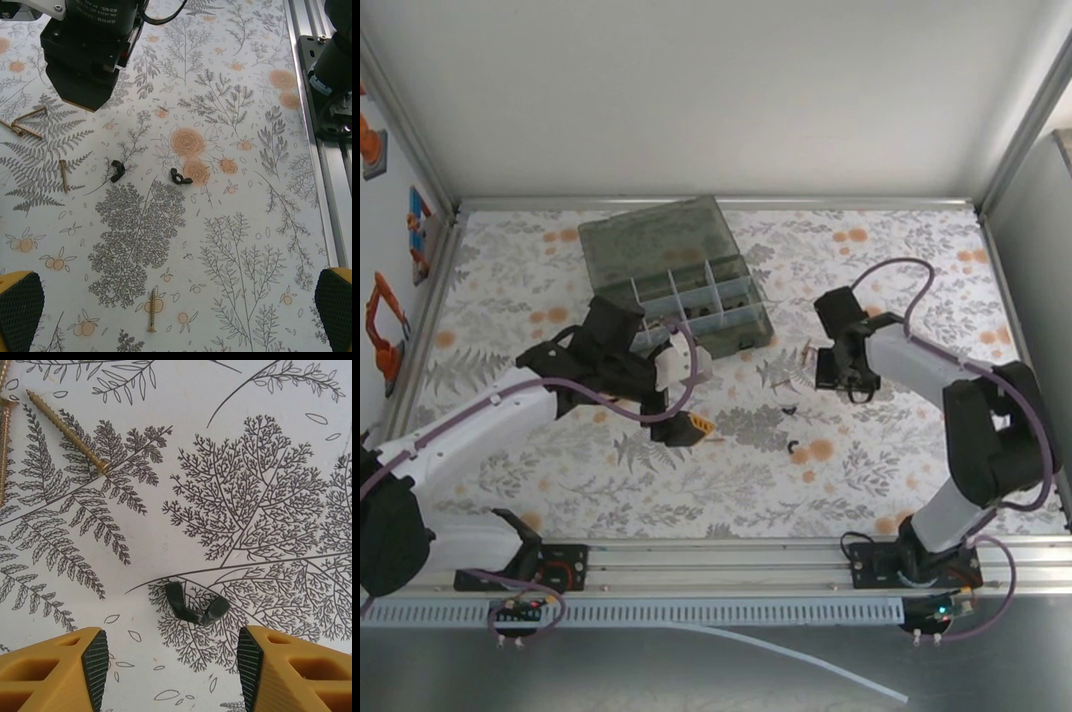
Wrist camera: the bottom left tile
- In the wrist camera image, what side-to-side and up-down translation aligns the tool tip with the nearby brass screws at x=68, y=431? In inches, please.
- Left: 1.5 inches, up: 2.4 inches.
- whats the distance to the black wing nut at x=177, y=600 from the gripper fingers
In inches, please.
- 0.9 inches.
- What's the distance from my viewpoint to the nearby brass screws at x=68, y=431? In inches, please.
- 4.0 inches.
